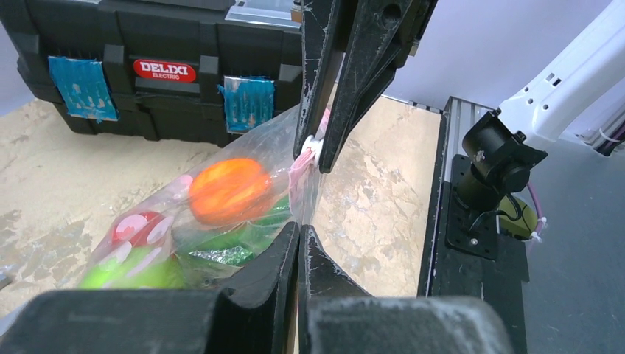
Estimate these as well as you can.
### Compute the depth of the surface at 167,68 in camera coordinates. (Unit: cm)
41.2 cm.

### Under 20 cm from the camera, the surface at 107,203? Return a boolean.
false

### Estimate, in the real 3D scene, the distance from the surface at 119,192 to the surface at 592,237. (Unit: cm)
They're about 69.9 cm apart.

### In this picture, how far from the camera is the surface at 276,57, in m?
The camera is 0.401 m from the surface at 276,57.

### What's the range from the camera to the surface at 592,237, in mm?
Roughly 475 mm.

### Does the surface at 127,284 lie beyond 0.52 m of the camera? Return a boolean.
false

